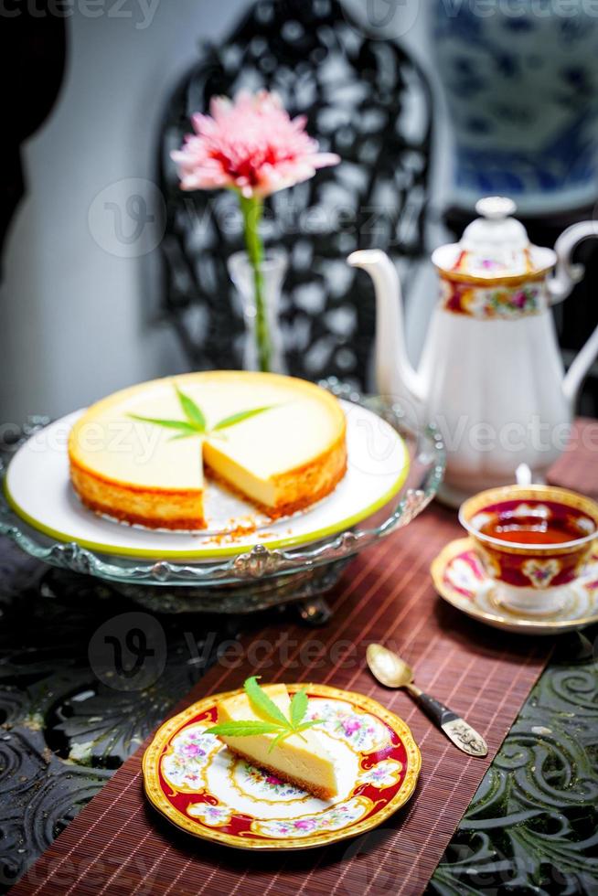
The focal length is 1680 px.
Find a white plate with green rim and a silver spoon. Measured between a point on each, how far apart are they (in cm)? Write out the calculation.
White plate with green rim: pixel (224, 511), depth ≈ 122.0 cm
Silver spoon: pixel (429, 705), depth ≈ 110.5 cm
Gap in the image plane ≈ 18.7 cm
Depth gap = 122.0 - 110.5 = 11.5 cm
Distance = √(gap in the image plane² + depth gap²) = √(18.7² + 11.5²) = 22.0 cm
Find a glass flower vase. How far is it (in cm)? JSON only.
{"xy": [264, 315], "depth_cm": 136.8}
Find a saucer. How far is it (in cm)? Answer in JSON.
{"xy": [274, 802], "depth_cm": 101.6}
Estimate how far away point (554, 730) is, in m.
1.095
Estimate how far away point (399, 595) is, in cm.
123.8
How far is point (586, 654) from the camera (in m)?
1.165
